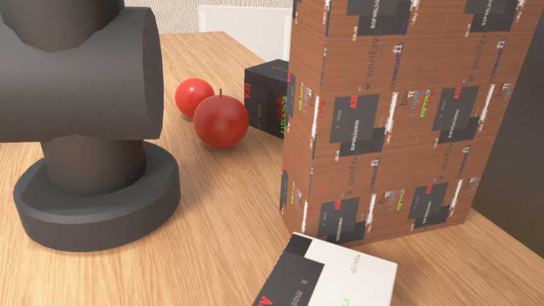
Where along the depth axis is the ball seen at (192,95), counting from the camera? Answer: Approx. 483 mm.
Is the spot at (351,85) less than 130 mm away from where the picture was taken? Answer yes or no. Answer: No.
Depth to the spot at (54,65), please. Answer: Approx. 242 mm.
Depth-wise, the spot at (89,120) or the spot at (209,132): which comes first? Answer: The spot at (89,120).
between the spot at (454,249) and the spot at (358,158) which is further from camera Answer: The spot at (454,249).
What's the depth of the spot at (118,130) in this frame? Answer: Approx. 273 mm.
How far is the ball seen at (192,95) located from the spot at (89,120)? Answer: Approx. 229 mm.
